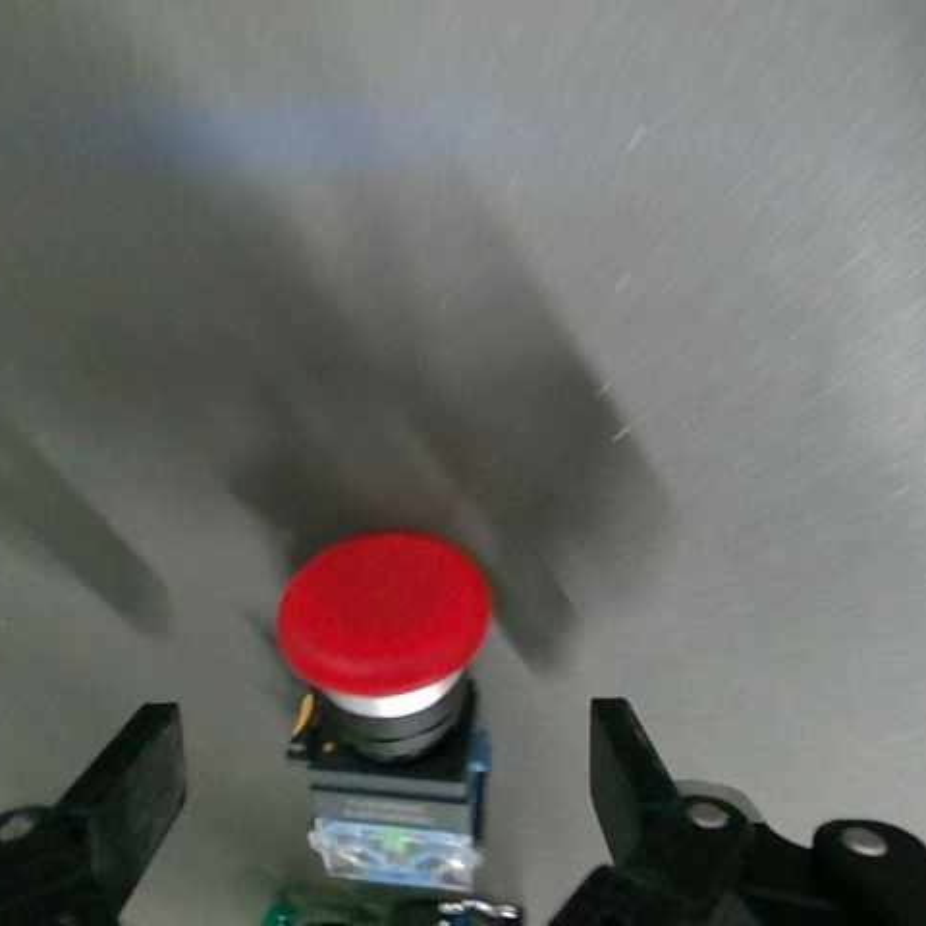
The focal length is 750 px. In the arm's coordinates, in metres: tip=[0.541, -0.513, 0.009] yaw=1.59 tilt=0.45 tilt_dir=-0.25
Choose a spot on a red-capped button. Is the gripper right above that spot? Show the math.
Red-capped button: at (386, 680)
Spot straight below the gripper: (389, 754)
Error right in the image ≈ 0.006 m
Error up in the image ≈ 0.045 m
Image right, in the arm's axes = (cos(yaw), sin(yaw)) = (cos(1.59), sin(1.59)) = (-0.019, 1.000)
Image up, in the arm's axes = (-sin(yaw), cos(yaw)) = (-1.000, -0.019)
Move = error right × image right + error up × image up = 0.006 × (-0.019, 1.000) + 0.045 × (-1.000, -0.019) = (-0.045, 0.005) m
New position = tip + move = (0.541, -0.513) + (-0.045, 0.005) = (0.496, -0.508) m
Distance to move = √((-0.045)² + 0.005²) = 0.045 m
Lined up (within 0.02 m)? 0.045 ≥ 0.02, so no
